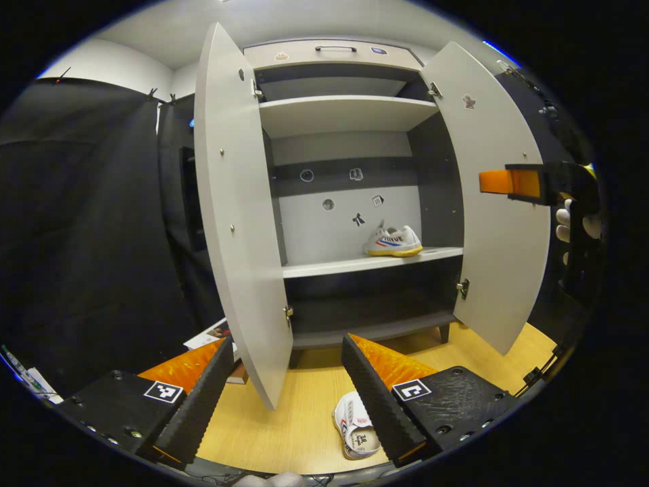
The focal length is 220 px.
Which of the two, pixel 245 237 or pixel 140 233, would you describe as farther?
pixel 140 233

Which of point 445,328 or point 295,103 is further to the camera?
point 445,328

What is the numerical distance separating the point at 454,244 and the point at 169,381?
61.3cm

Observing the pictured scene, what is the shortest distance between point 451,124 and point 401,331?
1.894 ft

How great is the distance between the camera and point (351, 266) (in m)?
0.441

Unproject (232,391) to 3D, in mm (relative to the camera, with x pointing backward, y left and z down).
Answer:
(-391, 216, 435)

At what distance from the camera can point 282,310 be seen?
396 mm

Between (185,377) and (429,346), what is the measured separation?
642 millimetres

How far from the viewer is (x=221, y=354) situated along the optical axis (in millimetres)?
110

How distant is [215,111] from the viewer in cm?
16.8

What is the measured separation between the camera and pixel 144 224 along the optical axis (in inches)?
25.76

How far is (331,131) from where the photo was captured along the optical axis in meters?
0.599

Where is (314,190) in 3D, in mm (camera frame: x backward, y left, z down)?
(-664, 28, -190)

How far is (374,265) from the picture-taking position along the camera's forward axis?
1.457 feet

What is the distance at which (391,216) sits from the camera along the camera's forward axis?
2.294 ft

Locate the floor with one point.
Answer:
(280, 433)

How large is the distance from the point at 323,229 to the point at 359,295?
271 millimetres

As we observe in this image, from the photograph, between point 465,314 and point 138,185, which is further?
point 138,185
